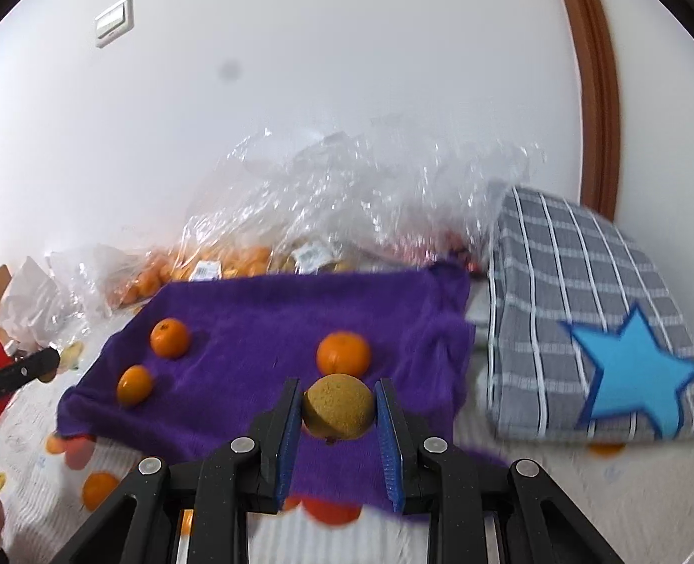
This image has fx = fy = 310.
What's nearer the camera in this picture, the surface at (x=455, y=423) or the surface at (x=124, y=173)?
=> The surface at (x=455, y=423)
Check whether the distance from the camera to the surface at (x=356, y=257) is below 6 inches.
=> No
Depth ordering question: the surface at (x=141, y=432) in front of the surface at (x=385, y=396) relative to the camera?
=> No
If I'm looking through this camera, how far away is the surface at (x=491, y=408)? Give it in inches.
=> ~7.1 inches
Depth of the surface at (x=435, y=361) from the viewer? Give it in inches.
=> ~8.1 inches
